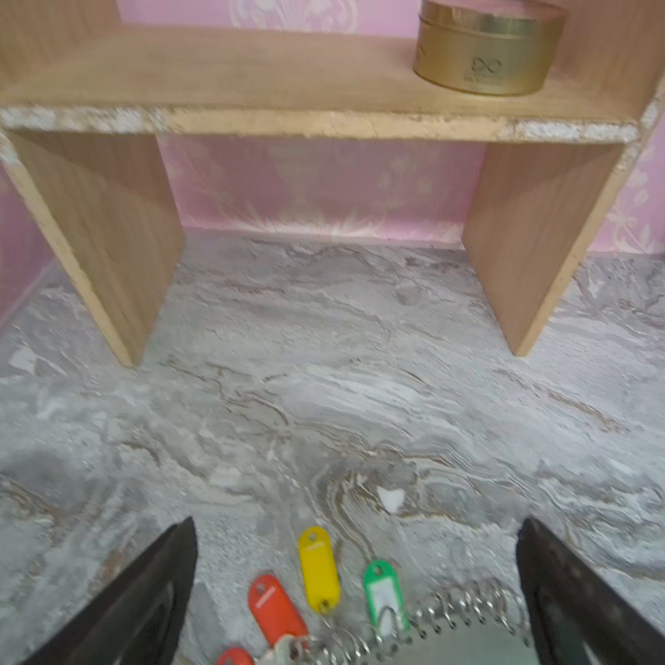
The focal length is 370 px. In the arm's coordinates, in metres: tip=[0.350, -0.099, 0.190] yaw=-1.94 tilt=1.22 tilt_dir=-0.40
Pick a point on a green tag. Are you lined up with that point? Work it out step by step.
Green tag: at (379, 578)
Where the gripper would land if it went straight down: (323, 635)
Error right in the image ~ 0.036 m
Error up in the image ~ 0.028 m
Image right, in the arm's axes = (cos(yaw), sin(yaw)) = (cos(-1.94), sin(-1.94)) = (-0.361, -0.933)
Image up, in the arm's axes = (-sin(yaw), cos(yaw)) = (0.933, -0.361)
Move = error right * image right + error up * image up = 0.036 * (-0.361, -0.933) + 0.028 * (0.933, -0.361) = (0.013, -0.044) m
Target = tip + move = (0.350, -0.099) + (0.013, -0.044) = (0.363, -0.143) m
Length of the move = sqrt(0.013**2 + (-0.044)**2) = 0.046 m
Lined up (within 0.02 m)? 0.046 >= 0.02, so no
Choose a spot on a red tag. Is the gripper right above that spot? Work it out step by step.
Red tag: at (272, 608)
Where the gripper would land if it went straight down: (323, 635)
Error right in the image ~ -0.033 m
Error up in the image ~ 0.013 m
Image right, in the arm's axes = (cos(yaw), sin(yaw)) = (cos(-1.94), sin(-1.94)) = (-0.361, -0.933)
Image up, in the arm's axes = (-sin(yaw), cos(yaw)) = (0.933, -0.361)
Move = error right * image right + error up * image up = -0.033 * (-0.361, -0.933) + 0.013 * (0.933, -0.361) = (0.024, 0.026) m
Target = tip + move = (0.350, -0.099) + (0.024, 0.026) = (0.374, -0.073) m
Length of the move = sqrt(0.024**2 + 0.026**2) = 0.035 m
Lined up (within 0.02 m)? 0.035 >= 0.02, so no
